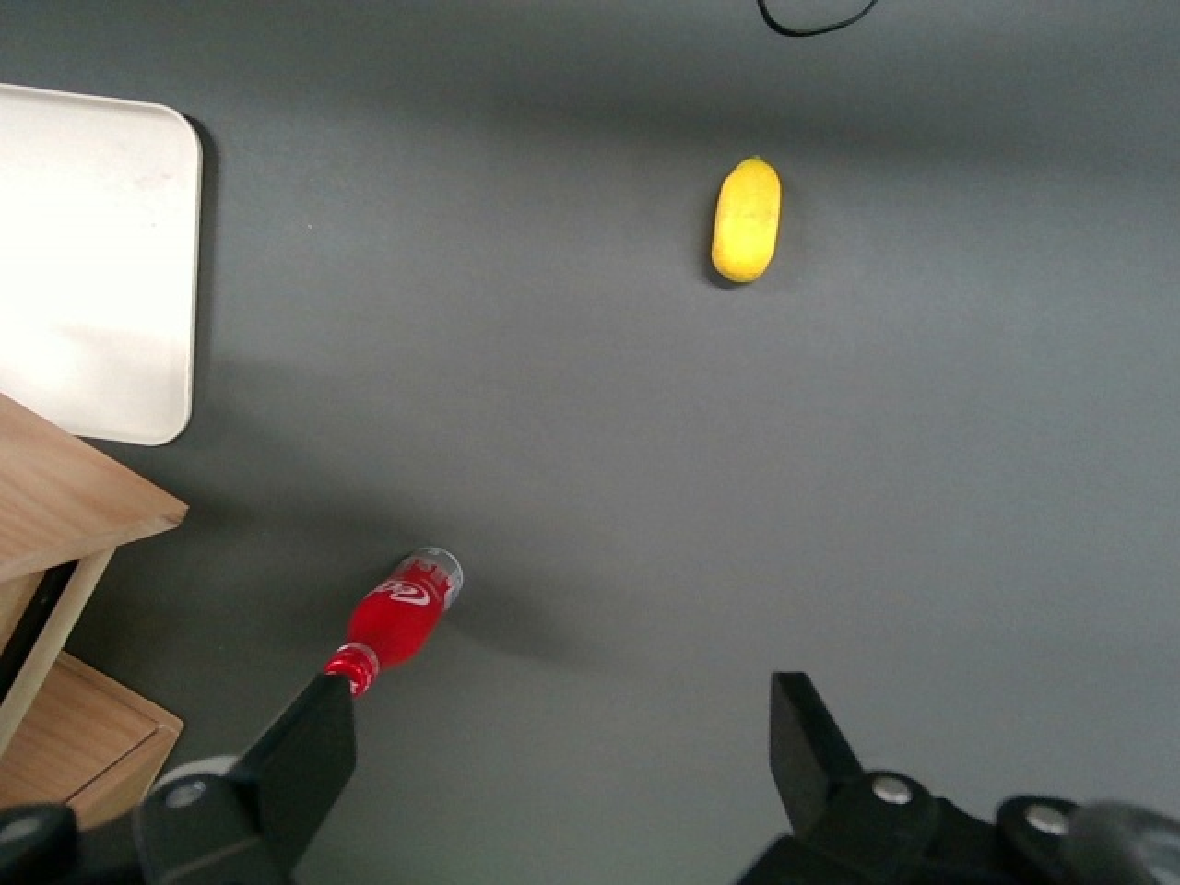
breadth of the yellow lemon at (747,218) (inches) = 1.9
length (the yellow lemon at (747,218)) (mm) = 93
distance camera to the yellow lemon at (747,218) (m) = 0.507
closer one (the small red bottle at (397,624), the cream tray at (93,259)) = small red bottle
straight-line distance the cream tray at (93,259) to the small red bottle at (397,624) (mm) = 399
